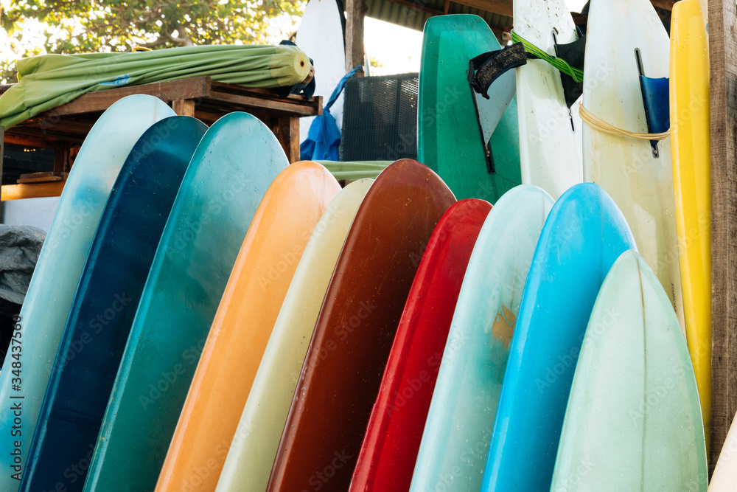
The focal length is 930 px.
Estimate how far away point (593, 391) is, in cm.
303.2
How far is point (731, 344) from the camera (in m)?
3.410
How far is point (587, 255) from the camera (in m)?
3.256
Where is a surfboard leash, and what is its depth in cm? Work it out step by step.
Pixel: (615, 130)
Opposite edges: (578, 115), (666, 138)
Apparent size = √((666 − 578)² + (138 − 115)²) = 91 px
Actual size ≈ 44.3 cm
Distance from the camera = focal length × actual size ÷ apparent size = 930 × 44.3 ÷ 91 = 452.7 cm
